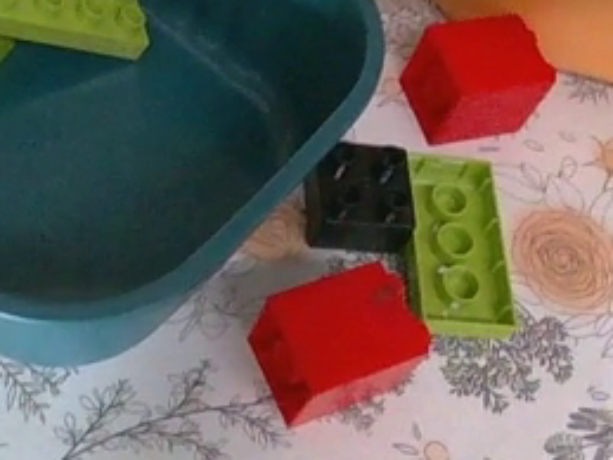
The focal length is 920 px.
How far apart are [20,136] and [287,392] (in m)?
0.125

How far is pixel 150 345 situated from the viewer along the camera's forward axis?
284 mm

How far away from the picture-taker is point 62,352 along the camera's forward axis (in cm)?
24.4

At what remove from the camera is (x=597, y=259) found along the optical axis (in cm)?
34.2

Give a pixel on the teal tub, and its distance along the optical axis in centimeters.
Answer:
(126, 171), 30.8 centimeters

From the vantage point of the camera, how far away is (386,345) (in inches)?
10.62

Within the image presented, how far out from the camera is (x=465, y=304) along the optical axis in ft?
1.007

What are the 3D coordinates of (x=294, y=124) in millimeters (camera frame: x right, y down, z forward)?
(-5, -37, 328)

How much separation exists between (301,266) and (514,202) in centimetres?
8.7

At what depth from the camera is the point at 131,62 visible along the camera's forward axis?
13.03 inches

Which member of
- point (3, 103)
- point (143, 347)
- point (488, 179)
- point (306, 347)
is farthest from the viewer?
point (488, 179)

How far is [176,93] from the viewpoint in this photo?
32.9cm

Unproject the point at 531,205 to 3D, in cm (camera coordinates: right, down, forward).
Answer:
(8.0, -0.9, 34.7)

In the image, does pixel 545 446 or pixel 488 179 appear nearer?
pixel 545 446

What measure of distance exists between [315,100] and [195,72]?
0.164ft

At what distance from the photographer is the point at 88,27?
31.2cm

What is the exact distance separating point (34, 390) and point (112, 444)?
0.094ft

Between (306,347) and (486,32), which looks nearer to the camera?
(306,347)
